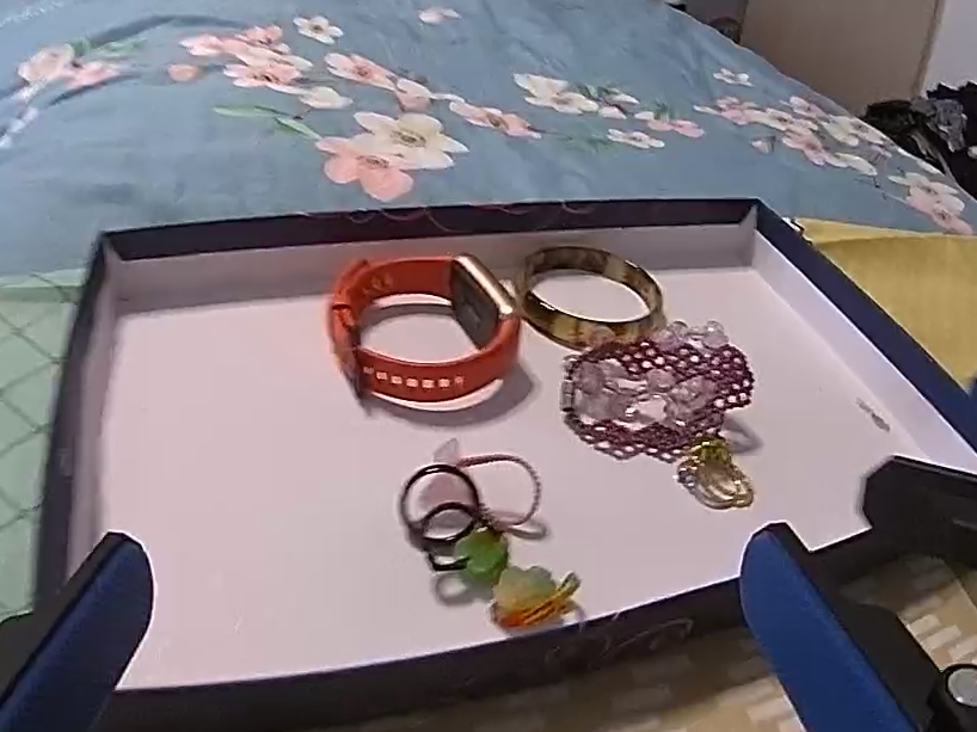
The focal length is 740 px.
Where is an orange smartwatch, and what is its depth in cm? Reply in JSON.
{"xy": [480, 305], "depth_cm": 25.9}
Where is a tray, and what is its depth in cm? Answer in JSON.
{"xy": [214, 434], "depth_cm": 22.2}
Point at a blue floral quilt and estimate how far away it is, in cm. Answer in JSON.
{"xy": [340, 45], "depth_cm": 81.9}
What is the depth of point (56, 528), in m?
0.156
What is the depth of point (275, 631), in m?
0.169
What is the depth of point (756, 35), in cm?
238.8
